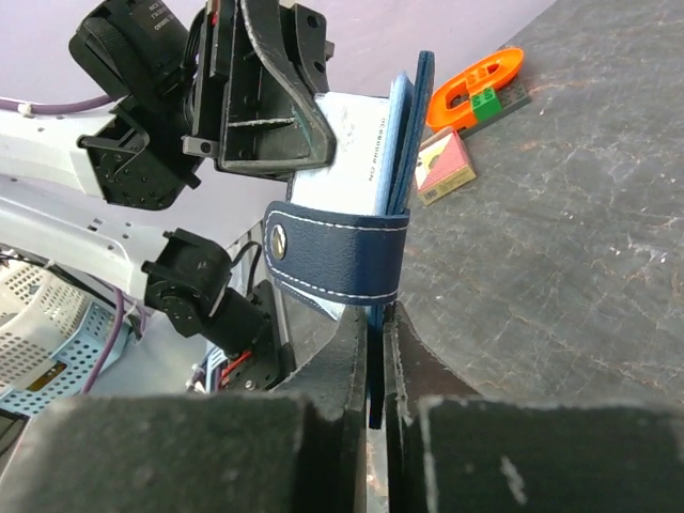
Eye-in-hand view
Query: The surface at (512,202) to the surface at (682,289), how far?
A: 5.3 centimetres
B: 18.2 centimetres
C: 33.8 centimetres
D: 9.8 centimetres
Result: B
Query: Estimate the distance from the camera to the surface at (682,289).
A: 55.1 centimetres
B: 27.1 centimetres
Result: B
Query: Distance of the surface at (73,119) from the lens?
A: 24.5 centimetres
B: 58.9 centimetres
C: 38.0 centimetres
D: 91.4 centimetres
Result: C
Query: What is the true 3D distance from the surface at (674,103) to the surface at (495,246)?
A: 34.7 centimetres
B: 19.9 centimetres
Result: B
